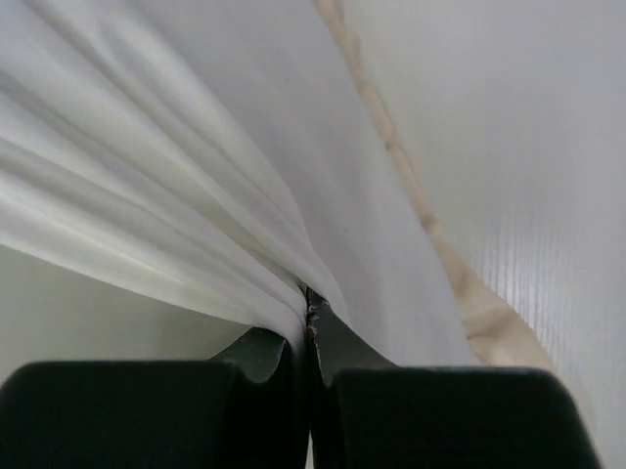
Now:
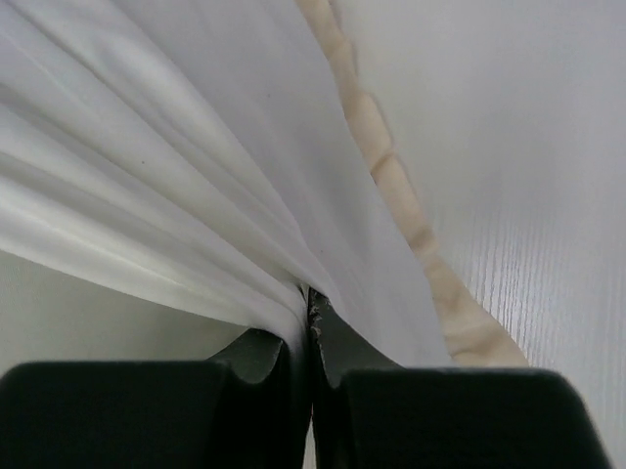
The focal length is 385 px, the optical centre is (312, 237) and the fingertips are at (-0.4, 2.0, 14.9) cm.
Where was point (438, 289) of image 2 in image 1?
[448, 272]
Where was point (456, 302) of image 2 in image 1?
[463, 285]
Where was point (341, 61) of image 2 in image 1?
[346, 51]
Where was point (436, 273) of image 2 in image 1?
[444, 256]
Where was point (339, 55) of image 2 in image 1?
[344, 45]
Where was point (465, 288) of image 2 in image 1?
[472, 271]
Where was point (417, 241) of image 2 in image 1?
[425, 227]
